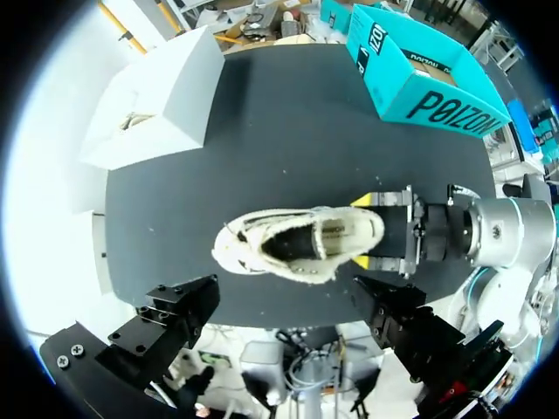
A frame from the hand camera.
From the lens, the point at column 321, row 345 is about 34.2 inches away.
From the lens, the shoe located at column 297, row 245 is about 9.6 inches away.
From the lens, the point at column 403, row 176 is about 11.7 inches away.
